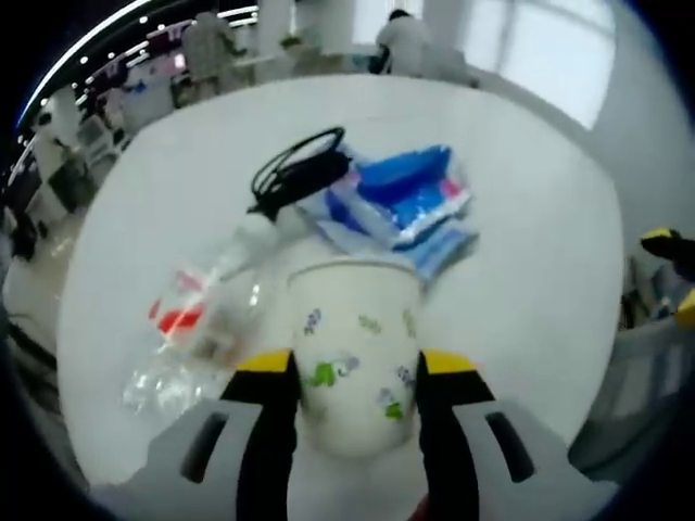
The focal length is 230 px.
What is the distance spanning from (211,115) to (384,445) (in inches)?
28.46

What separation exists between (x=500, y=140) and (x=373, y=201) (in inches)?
20.39

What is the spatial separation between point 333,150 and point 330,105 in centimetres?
38.3

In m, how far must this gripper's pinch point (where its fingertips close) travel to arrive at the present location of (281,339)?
0.06

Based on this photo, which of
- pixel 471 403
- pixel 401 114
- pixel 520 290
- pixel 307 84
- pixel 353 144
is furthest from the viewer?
pixel 307 84

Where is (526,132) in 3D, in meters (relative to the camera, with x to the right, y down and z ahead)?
(0.670, -0.486, 0.624)

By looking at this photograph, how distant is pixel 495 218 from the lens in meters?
0.25

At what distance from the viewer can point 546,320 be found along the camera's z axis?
0.17 meters

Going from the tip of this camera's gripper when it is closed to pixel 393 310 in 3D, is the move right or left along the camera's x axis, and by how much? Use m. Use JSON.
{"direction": "right", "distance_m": 0.018}

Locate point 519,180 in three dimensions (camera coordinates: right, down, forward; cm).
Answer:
(30.3, -14.0, 33.2)

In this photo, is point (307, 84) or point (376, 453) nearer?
point (376, 453)

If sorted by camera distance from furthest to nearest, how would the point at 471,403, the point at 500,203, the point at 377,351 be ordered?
the point at 500,203
the point at 377,351
the point at 471,403

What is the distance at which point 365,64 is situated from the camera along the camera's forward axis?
199.1 centimetres

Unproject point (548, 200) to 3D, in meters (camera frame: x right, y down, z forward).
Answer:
(0.362, -0.105, 0.310)

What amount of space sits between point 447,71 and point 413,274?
5.385 feet

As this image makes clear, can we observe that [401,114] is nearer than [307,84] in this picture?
Yes

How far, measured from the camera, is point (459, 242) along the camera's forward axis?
18.6 centimetres

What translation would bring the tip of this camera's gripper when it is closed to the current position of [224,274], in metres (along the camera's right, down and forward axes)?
(-0.079, -0.040, 0.003)

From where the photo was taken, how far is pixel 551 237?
245mm

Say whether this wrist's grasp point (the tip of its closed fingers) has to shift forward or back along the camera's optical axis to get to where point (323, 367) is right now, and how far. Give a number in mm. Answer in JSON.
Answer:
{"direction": "back", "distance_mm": 42}

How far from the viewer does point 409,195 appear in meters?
0.22

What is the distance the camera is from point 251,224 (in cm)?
16.1

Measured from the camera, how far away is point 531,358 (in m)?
0.14

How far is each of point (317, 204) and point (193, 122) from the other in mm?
557

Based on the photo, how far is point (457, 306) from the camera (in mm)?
176

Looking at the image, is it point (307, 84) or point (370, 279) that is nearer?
point (370, 279)

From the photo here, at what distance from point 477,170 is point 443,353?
334 millimetres
